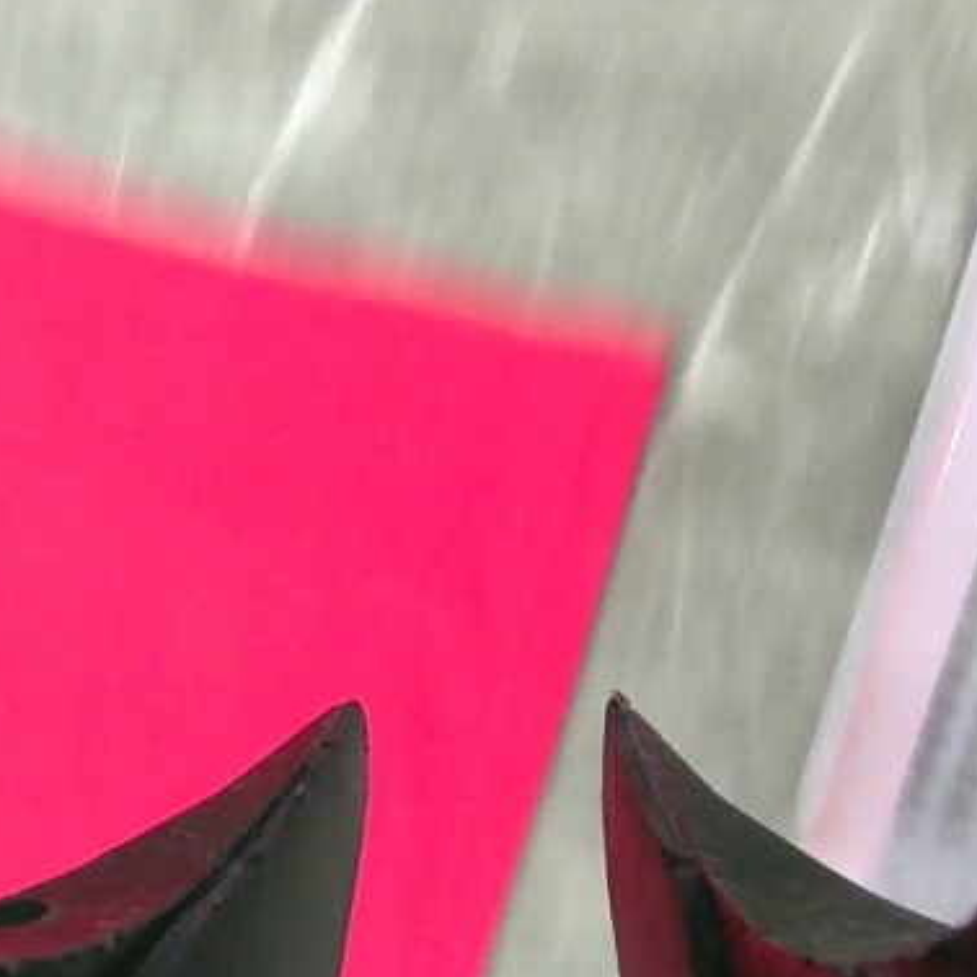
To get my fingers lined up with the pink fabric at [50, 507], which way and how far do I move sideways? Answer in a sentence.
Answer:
In the left-right direction, the pink fabric at [50, 507] is displaced from the claw by 118 mm left.
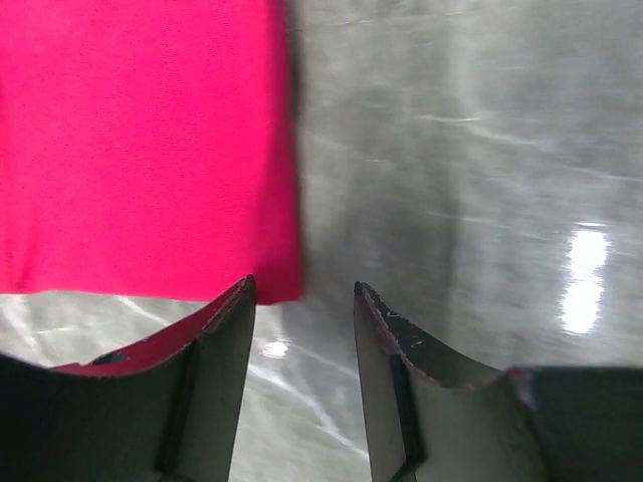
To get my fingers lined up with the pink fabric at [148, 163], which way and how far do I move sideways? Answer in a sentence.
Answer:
In the left-right direction, the pink fabric at [148, 163] is displaced from the claw by 70 mm left.
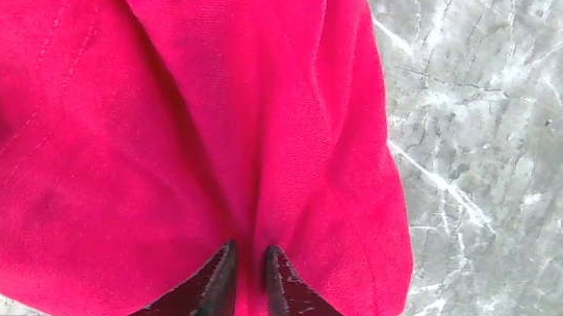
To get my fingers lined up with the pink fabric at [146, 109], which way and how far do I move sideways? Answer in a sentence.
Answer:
In the left-right direction, the pink fabric at [146, 109] is displaced from the claw by 30 mm left.
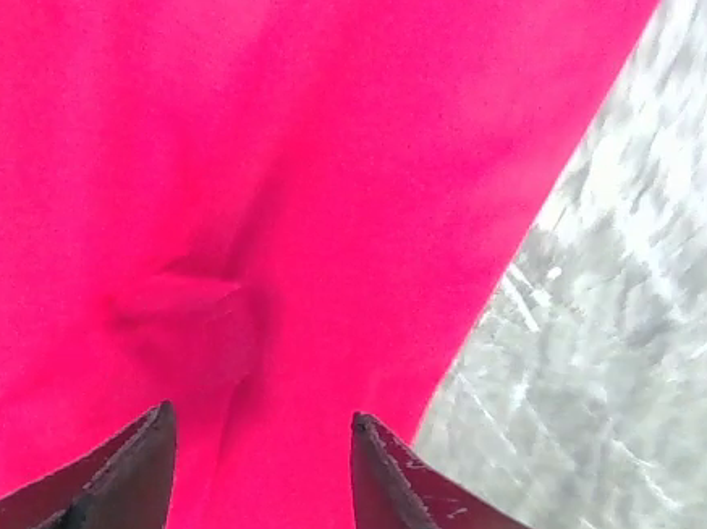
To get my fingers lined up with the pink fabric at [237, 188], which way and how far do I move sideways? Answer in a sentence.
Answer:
In the left-right direction, the pink fabric at [237, 188] is displaced from the claw by 12 mm left.
